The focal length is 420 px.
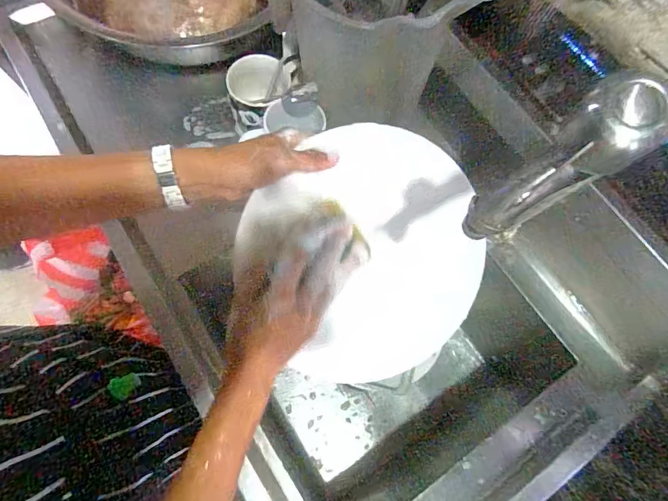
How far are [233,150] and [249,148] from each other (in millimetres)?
14

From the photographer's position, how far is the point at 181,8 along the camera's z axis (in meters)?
0.59

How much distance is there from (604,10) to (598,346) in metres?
0.50

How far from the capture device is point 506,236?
23.02 inches

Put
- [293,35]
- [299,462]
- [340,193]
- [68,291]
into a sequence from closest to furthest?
[340,193]
[293,35]
[299,462]
[68,291]

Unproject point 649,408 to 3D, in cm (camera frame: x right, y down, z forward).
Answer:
(40.0, 20.1, 53.0)

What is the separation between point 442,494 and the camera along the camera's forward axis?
48.4cm

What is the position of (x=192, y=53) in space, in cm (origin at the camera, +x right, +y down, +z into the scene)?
(-19.6, -27.3, 57.9)

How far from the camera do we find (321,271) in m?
0.39

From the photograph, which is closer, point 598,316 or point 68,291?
point 598,316

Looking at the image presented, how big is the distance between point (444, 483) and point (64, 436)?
0.40m

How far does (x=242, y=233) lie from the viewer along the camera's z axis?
1.254 feet

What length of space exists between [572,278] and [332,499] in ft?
1.66

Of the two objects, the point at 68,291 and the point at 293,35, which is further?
the point at 68,291

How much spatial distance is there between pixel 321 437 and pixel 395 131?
551 mm

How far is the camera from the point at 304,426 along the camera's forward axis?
0.73 metres

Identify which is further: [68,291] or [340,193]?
[68,291]

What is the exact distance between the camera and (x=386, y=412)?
2.464 ft

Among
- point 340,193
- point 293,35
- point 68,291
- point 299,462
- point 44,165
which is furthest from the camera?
point 68,291

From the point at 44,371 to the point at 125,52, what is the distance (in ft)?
1.62

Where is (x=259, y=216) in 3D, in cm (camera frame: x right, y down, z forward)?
(-6.9, -3.1, 38.5)

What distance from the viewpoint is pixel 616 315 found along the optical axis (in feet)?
1.81

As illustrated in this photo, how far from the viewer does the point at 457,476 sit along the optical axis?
491mm
